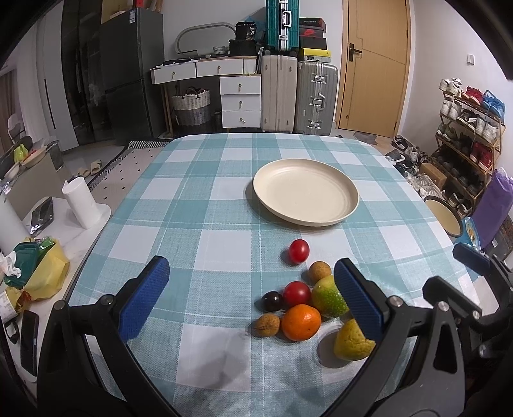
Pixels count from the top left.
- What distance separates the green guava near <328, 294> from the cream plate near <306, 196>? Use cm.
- 22.5 cm.
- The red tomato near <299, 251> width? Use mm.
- 31 mm.
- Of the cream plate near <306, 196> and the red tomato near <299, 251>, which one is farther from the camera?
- The cream plate.
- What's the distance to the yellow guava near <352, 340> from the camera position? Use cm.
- 13.5 cm.
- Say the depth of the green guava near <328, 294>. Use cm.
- 17.9 cm.
